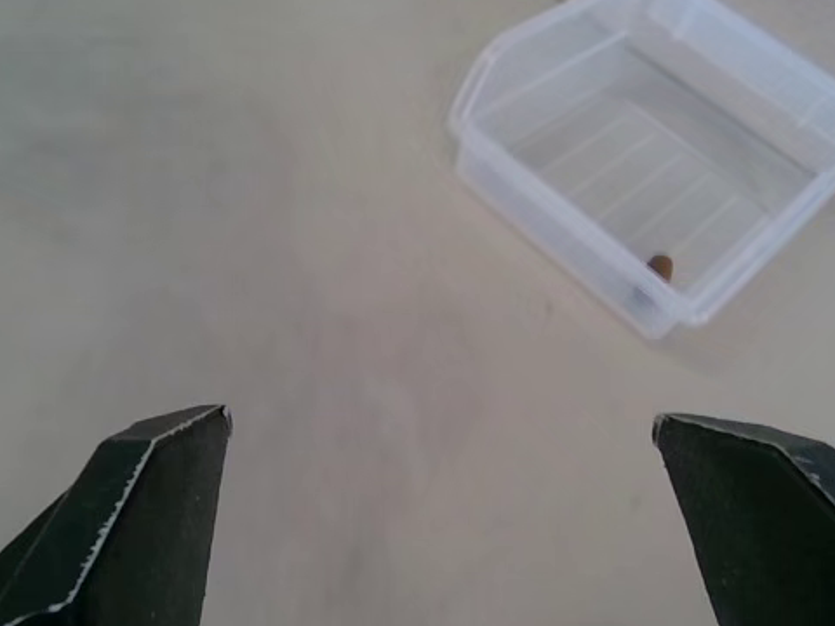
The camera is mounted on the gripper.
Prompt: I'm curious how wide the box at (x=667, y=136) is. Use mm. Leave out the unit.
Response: 108

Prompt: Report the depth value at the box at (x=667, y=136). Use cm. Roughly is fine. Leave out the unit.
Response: 28

